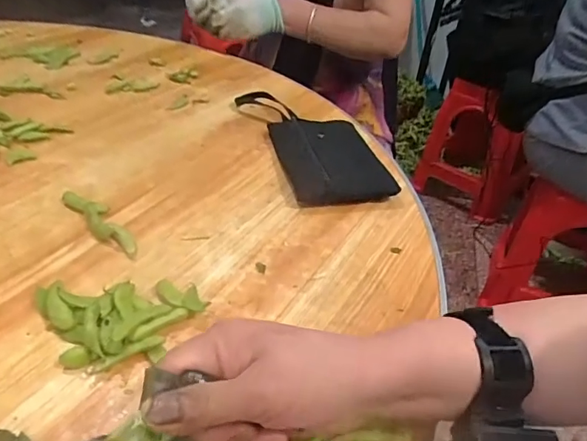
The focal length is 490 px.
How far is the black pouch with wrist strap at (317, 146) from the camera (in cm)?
61.8
